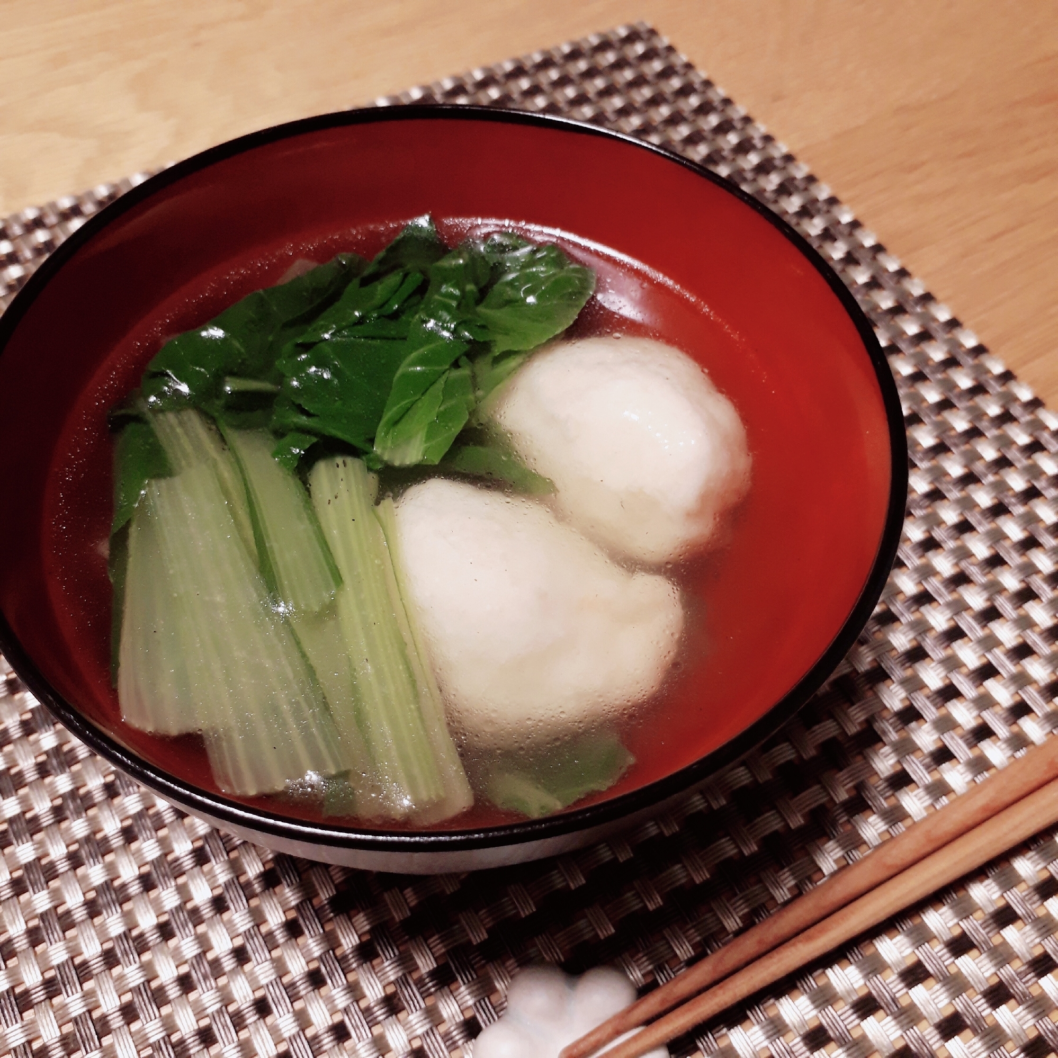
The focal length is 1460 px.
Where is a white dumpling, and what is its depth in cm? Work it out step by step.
Location: (528, 616)
Edge pixels: (397, 512), (640, 700)
Size in pixels = √((640 − 397)² + (700 − 512)²) = 307 px
True size ≈ 4.2 cm
Depth = focal length × true size / size in pixels = 1460 × 4.2 / 307 = 20.0 cm
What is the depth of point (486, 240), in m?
0.241
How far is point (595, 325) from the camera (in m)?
0.236
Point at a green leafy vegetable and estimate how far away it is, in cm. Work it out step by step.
Location: (324, 563)
Edge pixels: (265, 791), (413, 220)
Size in pixels = √((413 − 265)² + (791 − 220)²) = 590 px
True size ≈ 8.6 cm
Depth = focal length × true size / size in pixels = 1460 × 8.6 / 590 = 21.3 cm
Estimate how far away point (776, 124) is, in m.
0.284
